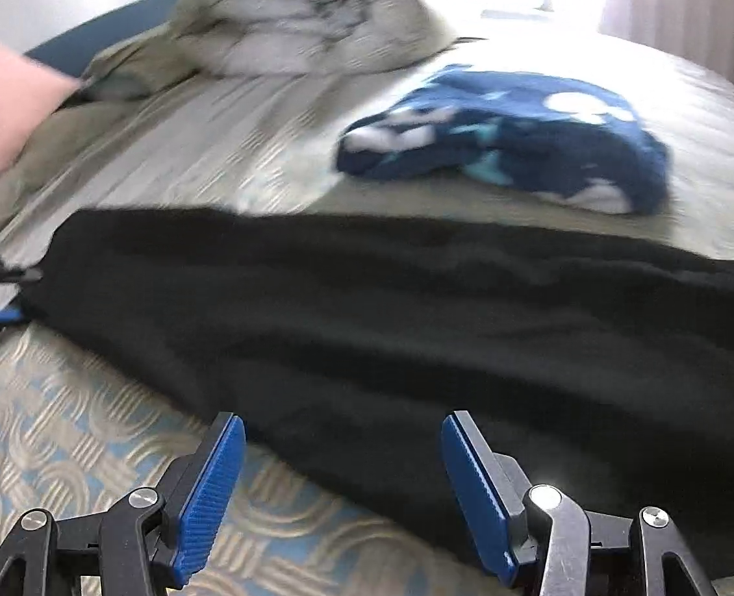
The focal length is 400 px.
Q: I want to know how far the spot at [186, 525] is from the camera.
A: 6 cm
Q: I want to know how far the spot at [317, 200] is from the camera.
A: 36 cm
Q: I want to know how far the spot at [162, 385] is from the camera.
A: 23 cm
Q: I want to know how far the spot at [53, 370] is from the camera.
A: 25 cm
Q: I want to know how far the spot at [299, 491] is from the camera.
A: 18 cm
Q: I want to know how far the spot at [297, 395] is from the camera.
A: 21 cm
Q: For this image, is the spot at [462, 390] less than 30 cm away from the camera?
A: yes
Q: what's the real distance the spot at [53, 370] to the spot at [462, 390]
A: 31 cm
